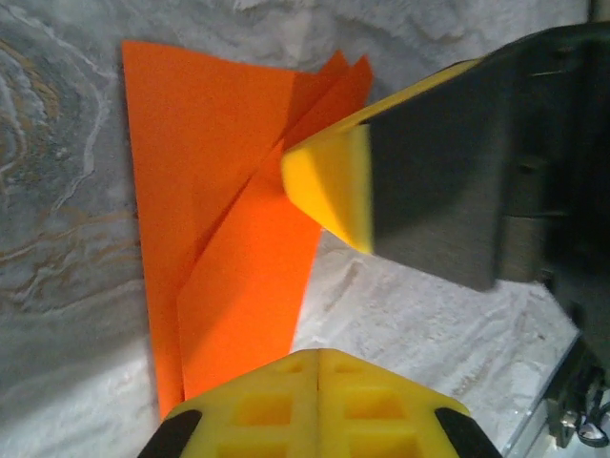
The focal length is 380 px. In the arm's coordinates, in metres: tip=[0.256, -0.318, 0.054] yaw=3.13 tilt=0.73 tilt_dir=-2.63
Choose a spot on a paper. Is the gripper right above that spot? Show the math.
Paper: pixel (211, 118)
Going straight down, the gripper lands at: (243, 325)
Error right in the image ≈ -0.011 m
Error up in the image ≈ 0.065 m
Image right, in the arm's axes = (cos(yaw), sin(yaw)) = (cos(3.13), sin(3.13)) = (-1.000, 0.012)
Image up, in the arm's axes = (-sin(yaw), cos(yaw)) = (-0.012, -1.000)
Move = error right × image right + error up × image up = -0.011 × (-1.000, 0.012) + 0.065 × (-0.012, -1.000) = (0.010, -0.065) m
New position = tip + move = (0.256, -0.318) + (0.010, -0.065) = (0.266, -0.383) m
Distance to move = √(0.010² + (-0.065)²) = 0.066 m
Lined up (within 0.02 m)? 0.066 ≥ 0.02, so no
